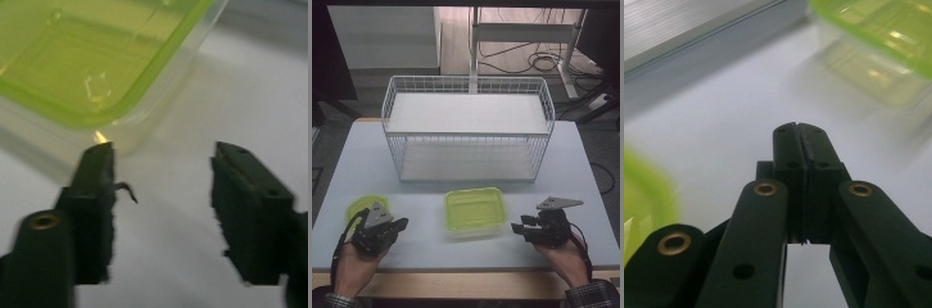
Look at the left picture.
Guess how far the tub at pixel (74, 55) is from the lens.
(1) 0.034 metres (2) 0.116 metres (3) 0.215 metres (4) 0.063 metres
(3) 0.215 metres

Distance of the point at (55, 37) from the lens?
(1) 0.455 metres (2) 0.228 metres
(2) 0.228 metres

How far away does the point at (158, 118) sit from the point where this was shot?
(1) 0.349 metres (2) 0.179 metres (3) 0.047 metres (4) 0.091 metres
(2) 0.179 metres

